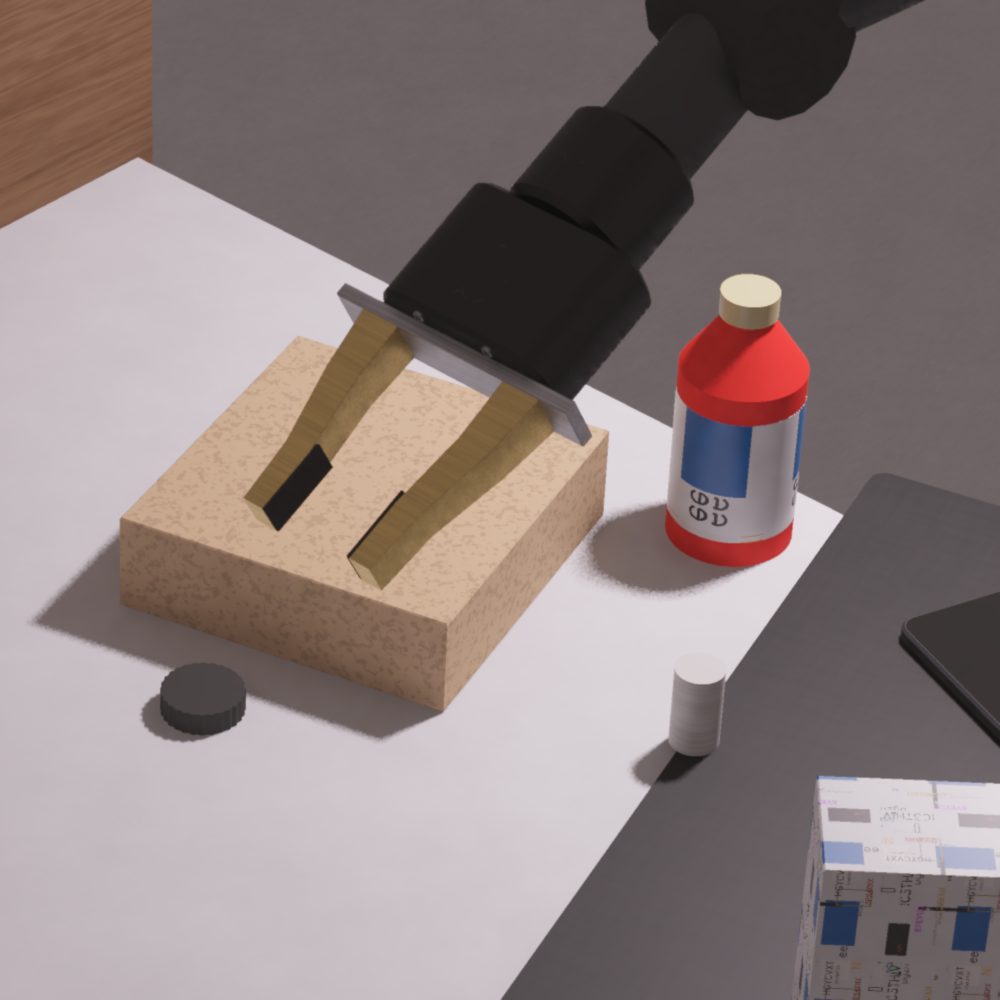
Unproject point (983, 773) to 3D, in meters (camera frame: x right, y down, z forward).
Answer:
(0.231, 0.131, 2.033)

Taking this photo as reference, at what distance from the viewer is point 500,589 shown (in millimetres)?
2081

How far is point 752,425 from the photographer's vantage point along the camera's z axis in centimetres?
211.5

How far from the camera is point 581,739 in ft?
6.71

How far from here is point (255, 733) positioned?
203.8cm

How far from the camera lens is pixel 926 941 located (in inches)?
65.95

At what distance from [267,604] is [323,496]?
6.9 centimetres

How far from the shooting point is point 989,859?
5.462 feet

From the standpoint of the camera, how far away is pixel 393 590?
204.6 cm

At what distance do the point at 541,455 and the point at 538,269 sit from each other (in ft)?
1.99

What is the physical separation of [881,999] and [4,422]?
726 mm

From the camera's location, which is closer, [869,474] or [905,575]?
[905,575]

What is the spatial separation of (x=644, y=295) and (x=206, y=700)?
550 mm

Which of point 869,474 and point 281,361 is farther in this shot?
point 869,474

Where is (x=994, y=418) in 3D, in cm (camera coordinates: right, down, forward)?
(45.9, -7.6, 395.5)

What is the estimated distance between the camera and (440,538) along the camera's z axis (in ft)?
6.83

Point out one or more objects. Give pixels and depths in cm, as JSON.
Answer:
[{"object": "box", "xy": [305, 567], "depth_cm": 205.8}, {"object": "cylinder", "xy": [697, 704], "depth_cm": 201.6}]

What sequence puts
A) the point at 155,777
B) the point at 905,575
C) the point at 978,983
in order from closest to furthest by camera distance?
the point at 978,983
the point at 155,777
the point at 905,575
